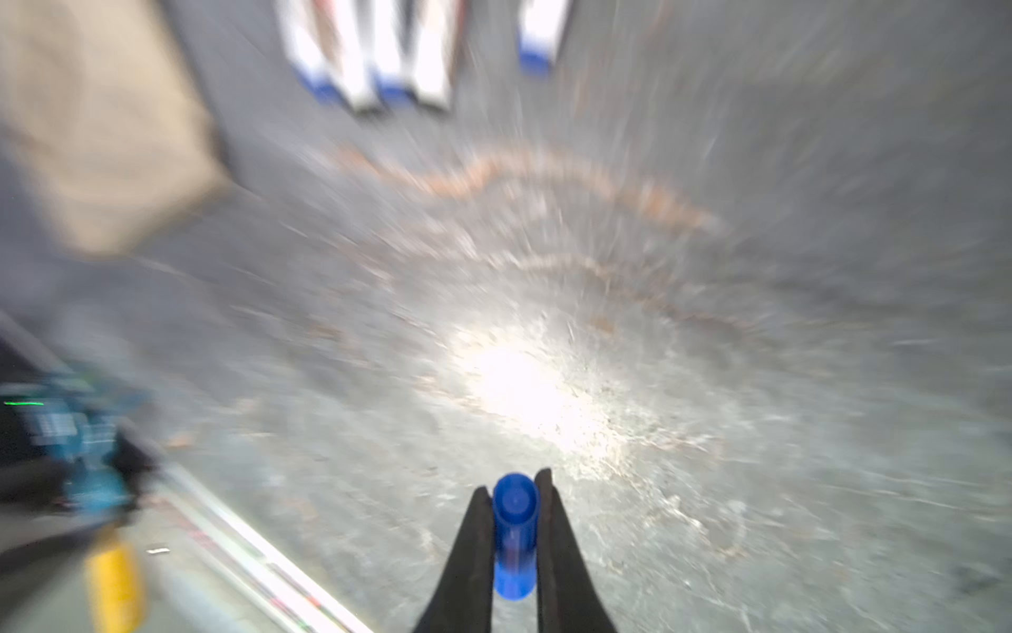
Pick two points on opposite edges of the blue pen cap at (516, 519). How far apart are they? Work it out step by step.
Actual span ≈ 3.5 cm
Edge pixels: (516, 472), (516, 601)
Apparent span = 601 - 472 = 129 px
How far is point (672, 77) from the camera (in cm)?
12.6
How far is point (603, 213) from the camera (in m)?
0.142
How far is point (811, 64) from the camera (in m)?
0.115
